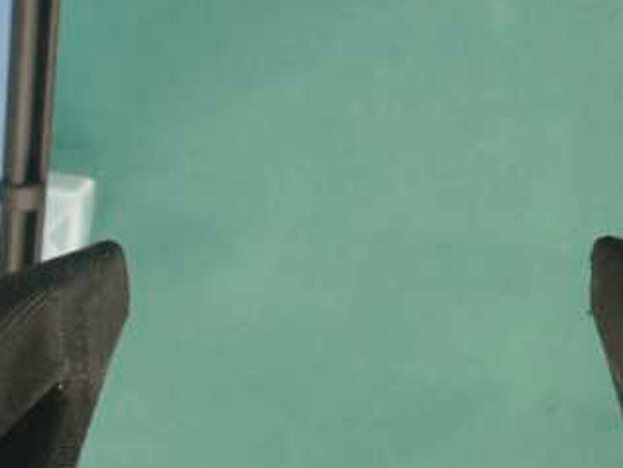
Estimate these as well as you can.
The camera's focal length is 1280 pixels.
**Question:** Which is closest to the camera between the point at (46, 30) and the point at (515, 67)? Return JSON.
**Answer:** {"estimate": "point at (46, 30)"}

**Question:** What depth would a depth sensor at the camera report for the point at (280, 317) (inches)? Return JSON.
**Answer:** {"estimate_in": 15.2}

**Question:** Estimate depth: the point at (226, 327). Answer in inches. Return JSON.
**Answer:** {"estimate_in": 15.3}

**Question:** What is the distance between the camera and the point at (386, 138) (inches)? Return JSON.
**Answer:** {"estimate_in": 14.3}

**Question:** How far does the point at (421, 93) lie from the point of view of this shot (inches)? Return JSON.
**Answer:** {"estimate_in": 14.1}

